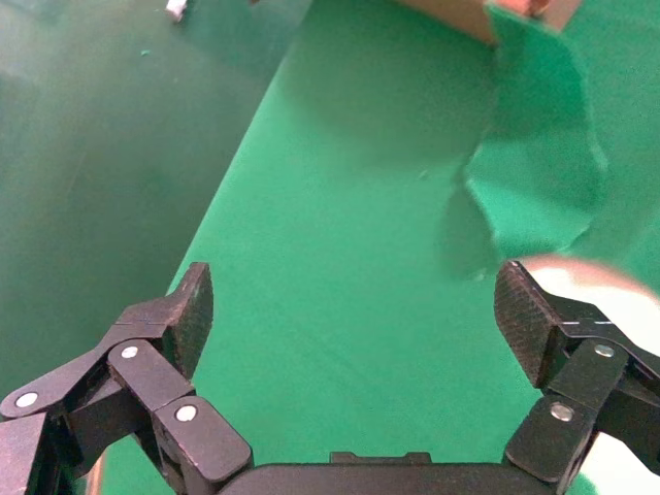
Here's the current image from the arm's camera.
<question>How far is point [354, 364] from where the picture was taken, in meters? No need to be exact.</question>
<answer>0.28 meters</answer>
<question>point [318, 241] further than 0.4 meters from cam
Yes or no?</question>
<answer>No</answer>
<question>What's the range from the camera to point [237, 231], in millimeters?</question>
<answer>338 millimeters</answer>
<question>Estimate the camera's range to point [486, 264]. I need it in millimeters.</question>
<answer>248 millimeters</answer>
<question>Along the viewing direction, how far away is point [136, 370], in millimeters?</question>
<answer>98 millimeters</answer>
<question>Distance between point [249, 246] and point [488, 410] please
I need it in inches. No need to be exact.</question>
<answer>8 inches</answer>
